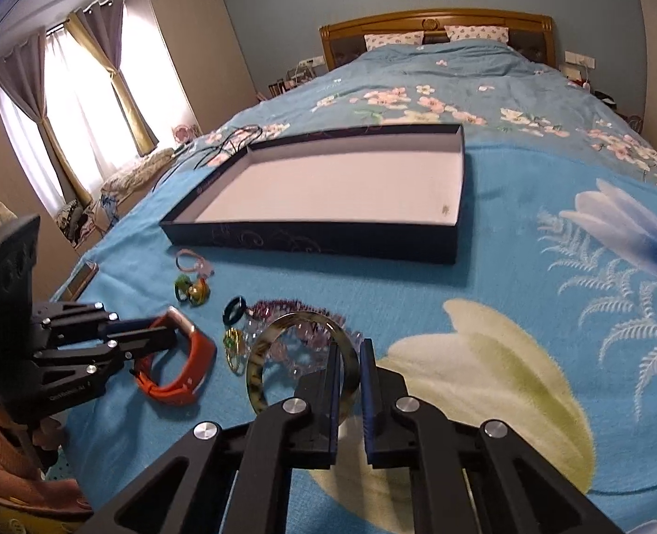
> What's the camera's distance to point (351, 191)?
26.0 cm
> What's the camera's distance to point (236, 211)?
30.1 cm
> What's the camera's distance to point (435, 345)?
13.4 cm
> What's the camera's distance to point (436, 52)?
132.6 cm
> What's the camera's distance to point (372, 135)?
30.7 cm
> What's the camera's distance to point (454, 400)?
11.1 cm
